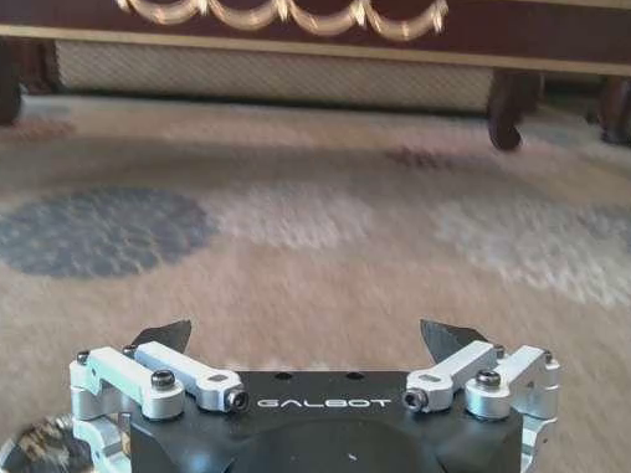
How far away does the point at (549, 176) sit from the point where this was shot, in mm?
About 1318 mm from the camera.
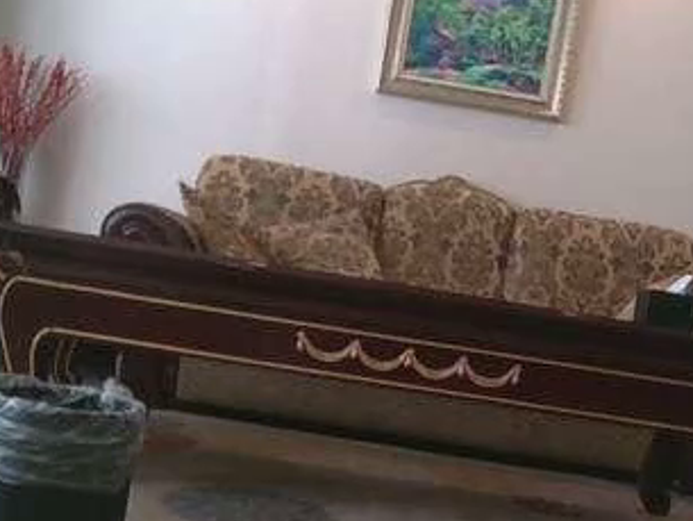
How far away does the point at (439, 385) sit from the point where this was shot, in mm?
About 1775 mm from the camera.
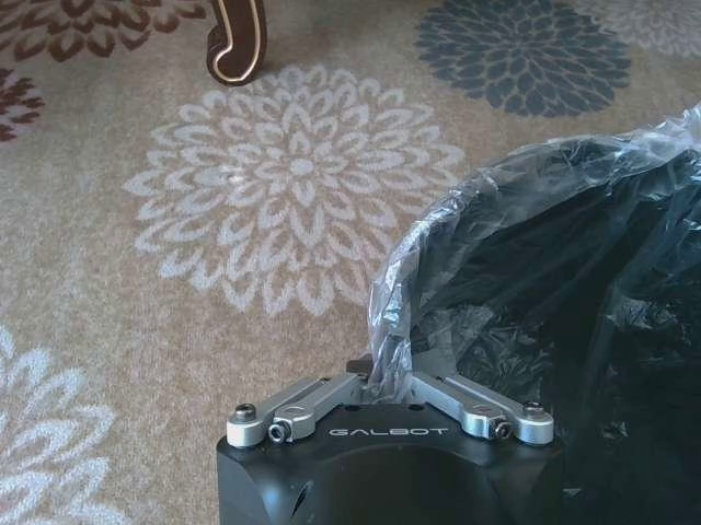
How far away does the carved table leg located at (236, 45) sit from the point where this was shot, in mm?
About 625 mm from the camera.
